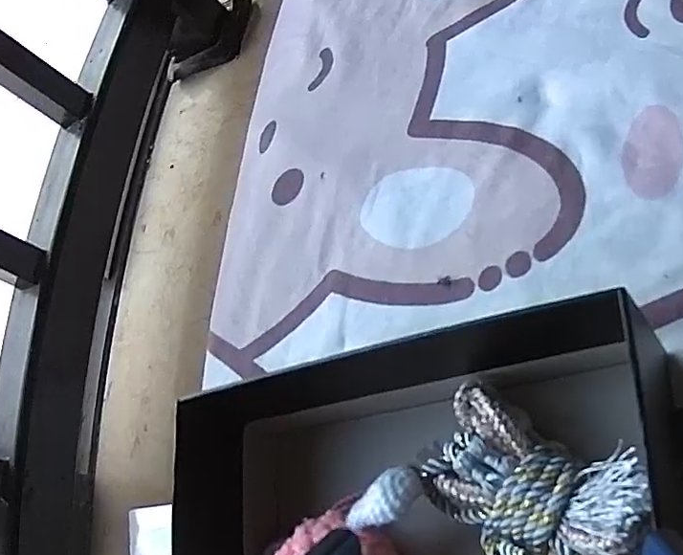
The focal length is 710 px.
[request] Check whether the spot at pixel (666,5) lies at a greater depth than the spot at pixel (457,19).
[reply] no
[request] Range to the spot at pixel (375,274)?
[reply] 34.8 centimetres
[request] Roughly how far is the spot at pixel (131,382) from the spot at pixel (457,19) in the actual scene?
[reply] 33.7 centimetres
